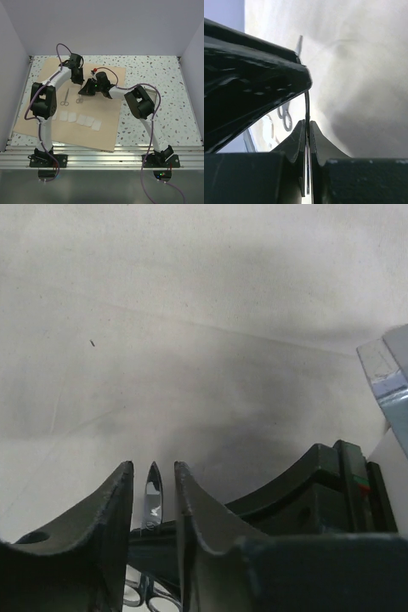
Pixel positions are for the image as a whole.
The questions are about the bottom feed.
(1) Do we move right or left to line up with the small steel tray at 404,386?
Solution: right
